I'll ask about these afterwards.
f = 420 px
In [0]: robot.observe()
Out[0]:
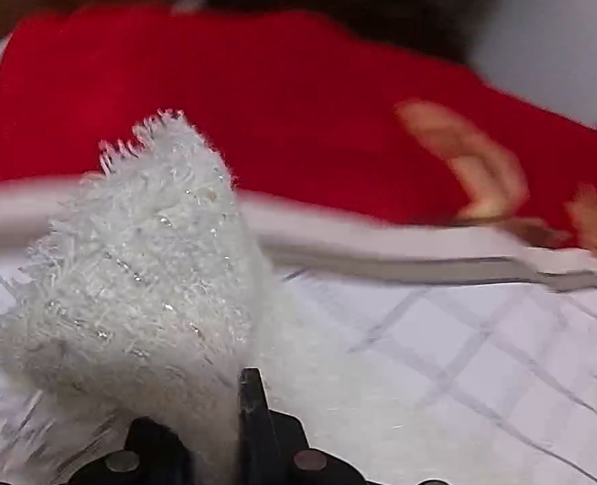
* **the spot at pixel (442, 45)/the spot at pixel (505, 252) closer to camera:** the spot at pixel (505, 252)
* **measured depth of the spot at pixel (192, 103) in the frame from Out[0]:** 22.8 cm
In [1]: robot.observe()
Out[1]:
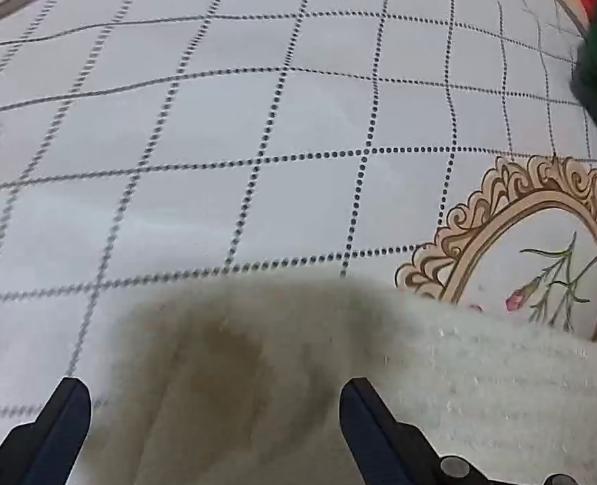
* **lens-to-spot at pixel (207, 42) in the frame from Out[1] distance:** 21.4 cm
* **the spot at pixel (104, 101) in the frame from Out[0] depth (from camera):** 21.3 cm
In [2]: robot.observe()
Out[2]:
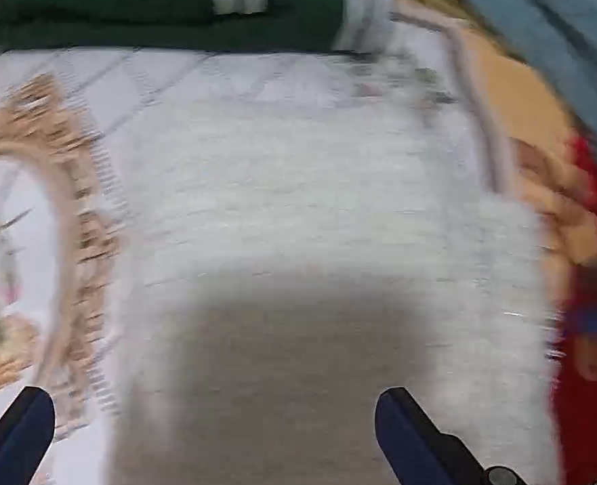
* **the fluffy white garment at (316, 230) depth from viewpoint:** 25.5 cm
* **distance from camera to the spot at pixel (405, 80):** 36.2 cm
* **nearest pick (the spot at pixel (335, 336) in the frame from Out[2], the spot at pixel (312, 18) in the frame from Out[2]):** the spot at pixel (335, 336) in the frame from Out[2]
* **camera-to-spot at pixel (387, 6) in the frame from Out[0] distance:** 140.1 cm
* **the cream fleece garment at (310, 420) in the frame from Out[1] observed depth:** 17.6 cm
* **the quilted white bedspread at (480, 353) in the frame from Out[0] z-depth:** 24.6 cm
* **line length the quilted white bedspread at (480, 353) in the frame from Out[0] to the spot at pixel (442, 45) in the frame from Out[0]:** 149.2 cm
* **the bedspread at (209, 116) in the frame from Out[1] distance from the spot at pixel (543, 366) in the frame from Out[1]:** 24.8 cm
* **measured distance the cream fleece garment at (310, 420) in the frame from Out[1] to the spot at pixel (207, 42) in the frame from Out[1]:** 20.6 cm
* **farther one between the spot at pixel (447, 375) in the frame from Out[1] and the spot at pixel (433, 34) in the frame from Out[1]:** the spot at pixel (433, 34) in the frame from Out[1]
